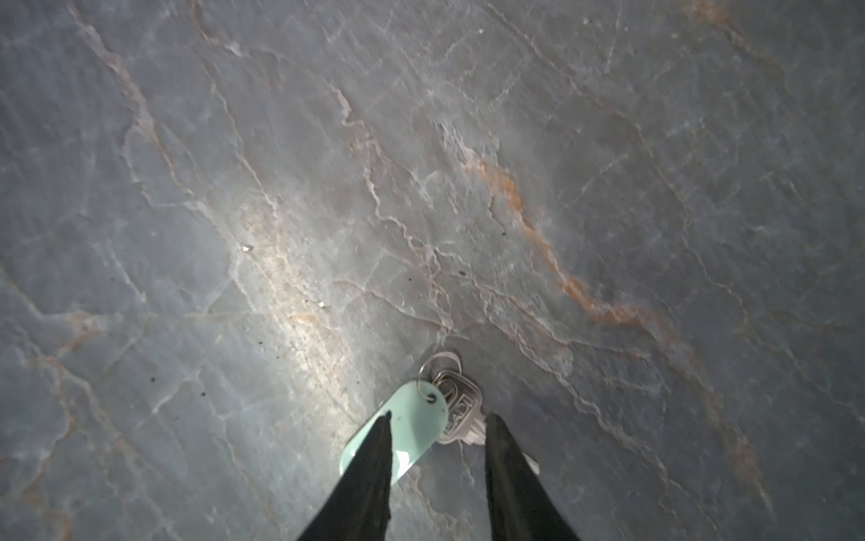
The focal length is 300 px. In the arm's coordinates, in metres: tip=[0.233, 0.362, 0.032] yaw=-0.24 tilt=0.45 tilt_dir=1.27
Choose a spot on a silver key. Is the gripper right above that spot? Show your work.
Silver key: pixel (463, 407)
Where the gripper would land: (432, 404)
Offset right in the image ≈ 0.012 m
Offset up in the image ≈ -0.002 m
Image right, in the arm's axes = (cos(yaw), sin(yaw)) = (cos(-0.24), sin(-0.24)) = (0.971, -0.238)
Image up, in the arm's axes = (-sin(yaw), cos(yaw)) = (0.238, 0.971)
Move = offset right × image right + offset up × image up = 0.012 × (0.971, -0.238) + (-0.002) × (0.238, 0.971) = (0.011, -0.005) m
New position = tip + move = (0.233, 0.362) + (0.011, -0.005) = (0.244, 0.357) m
Length of the move = √(0.011² + (-0.005)²) = 0.012 m
Lined up (within 0.02 m)? 0.012 < 0.02, so yes
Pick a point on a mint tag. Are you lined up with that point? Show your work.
Mint tag: pixel (407, 411)
Where the gripper would land: (432, 404)
Offset right in the image ≈ -0.010 m
Offset up in the image ≈ -0.001 m
Image right, in the arm's axes = (cos(yaw), sin(yaw)) = (cos(-0.24), sin(-0.24)) = (0.971, -0.238)
Image up, in the arm's axes = (-sin(yaw), cos(yaw)) = (0.238, 0.971)
Move = offset right × image right + offset up × image up = -0.010 × (0.971, -0.238) + (-0.001) × (0.238, 0.971) = (-0.010, 0.001) m
New position = tip + move = (0.233, 0.362) + (-0.010, 0.001) = (0.223, 0.363) m
Length of the move = √((-0.010)² + 0.001²) = 0.010 m
Lined up (within 0.02 m)? 0.010 < 0.02, so yes
